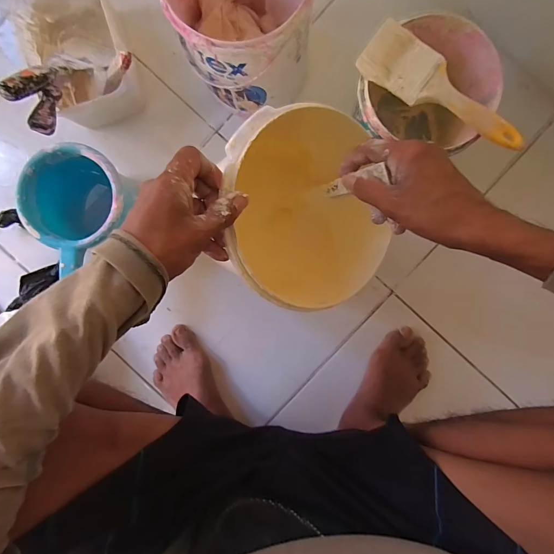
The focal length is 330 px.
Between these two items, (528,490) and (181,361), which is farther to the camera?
(181,361)

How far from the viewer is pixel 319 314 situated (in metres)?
0.573

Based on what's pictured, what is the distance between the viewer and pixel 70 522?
0.928ft

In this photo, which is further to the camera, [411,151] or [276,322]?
[276,322]

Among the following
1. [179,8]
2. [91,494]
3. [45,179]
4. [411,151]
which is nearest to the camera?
[411,151]

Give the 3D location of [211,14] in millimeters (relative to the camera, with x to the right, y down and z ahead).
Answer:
(-88, -355, 430)

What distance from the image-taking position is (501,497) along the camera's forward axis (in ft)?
0.819

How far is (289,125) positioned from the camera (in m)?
0.434

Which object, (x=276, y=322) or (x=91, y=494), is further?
(x=276, y=322)

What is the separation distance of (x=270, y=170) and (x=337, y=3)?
328 millimetres

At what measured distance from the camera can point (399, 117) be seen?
54.0cm

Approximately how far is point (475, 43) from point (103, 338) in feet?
1.684

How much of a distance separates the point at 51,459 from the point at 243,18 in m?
0.584

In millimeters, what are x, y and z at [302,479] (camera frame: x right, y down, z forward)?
(27, 209, 344)

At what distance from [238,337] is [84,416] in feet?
0.970

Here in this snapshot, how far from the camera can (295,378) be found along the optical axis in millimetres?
574

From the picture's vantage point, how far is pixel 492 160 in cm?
53.3

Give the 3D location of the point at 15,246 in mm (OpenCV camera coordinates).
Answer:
(-470, -55, 593)

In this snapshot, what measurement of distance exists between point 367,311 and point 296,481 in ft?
0.953

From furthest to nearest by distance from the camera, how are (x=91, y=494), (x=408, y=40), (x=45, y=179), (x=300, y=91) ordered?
(x=300, y=91)
(x=45, y=179)
(x=408, y=40)
(x=91, y=494)

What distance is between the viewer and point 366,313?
552 millimetres

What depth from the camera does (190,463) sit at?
347 mm

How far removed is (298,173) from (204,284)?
0.827 ft
